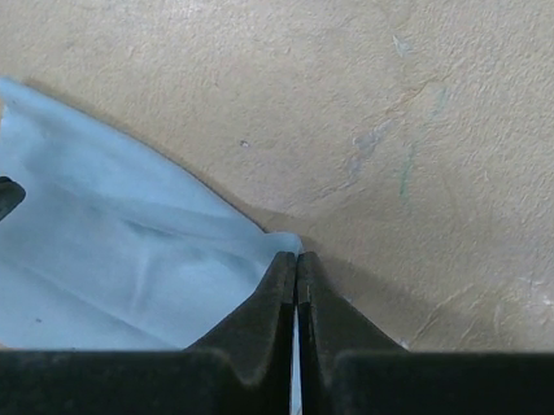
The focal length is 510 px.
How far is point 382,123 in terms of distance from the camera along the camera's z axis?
0.141 metres

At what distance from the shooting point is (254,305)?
102 millimetres

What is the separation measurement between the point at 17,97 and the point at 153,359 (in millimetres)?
162

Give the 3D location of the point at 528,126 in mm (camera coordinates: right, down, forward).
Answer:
(66, -21, 131)

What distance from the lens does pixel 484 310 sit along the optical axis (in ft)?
0.486

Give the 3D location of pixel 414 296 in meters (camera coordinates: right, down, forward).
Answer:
(0.042, 0.027, 0.153)

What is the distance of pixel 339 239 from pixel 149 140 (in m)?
0.067

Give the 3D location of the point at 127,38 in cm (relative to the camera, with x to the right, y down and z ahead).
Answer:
(-4.5, -5.1, 15.5)

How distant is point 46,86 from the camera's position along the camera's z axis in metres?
0.168

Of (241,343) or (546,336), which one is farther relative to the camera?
(546,336)

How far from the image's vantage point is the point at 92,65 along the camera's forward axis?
0.161 meters

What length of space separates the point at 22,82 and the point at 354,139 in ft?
0.364

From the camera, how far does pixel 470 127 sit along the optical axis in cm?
13.5

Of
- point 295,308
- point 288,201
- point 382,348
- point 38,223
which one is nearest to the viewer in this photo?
point 382,348

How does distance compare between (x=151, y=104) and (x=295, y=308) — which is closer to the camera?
(x=295, y=308)

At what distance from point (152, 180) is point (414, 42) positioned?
8.9 cm

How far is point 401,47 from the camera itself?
0.134 meters

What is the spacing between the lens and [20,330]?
20.0cm

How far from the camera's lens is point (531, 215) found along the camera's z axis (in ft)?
0.449

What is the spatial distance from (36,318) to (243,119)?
114 mm

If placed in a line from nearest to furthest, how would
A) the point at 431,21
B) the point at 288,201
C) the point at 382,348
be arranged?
the point at 382,348 → the point at 431,21 → the point at 288,201

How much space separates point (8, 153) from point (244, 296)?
0.095m

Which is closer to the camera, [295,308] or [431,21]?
[295,308]
